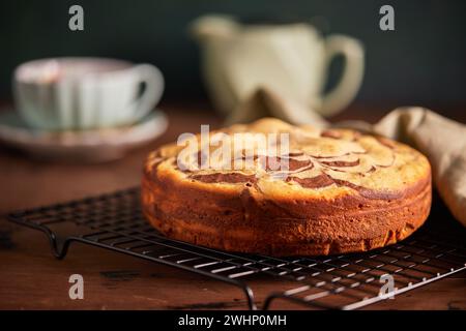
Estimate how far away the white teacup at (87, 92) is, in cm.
120.1
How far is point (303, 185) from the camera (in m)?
0.812
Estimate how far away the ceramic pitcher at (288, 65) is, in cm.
135.8
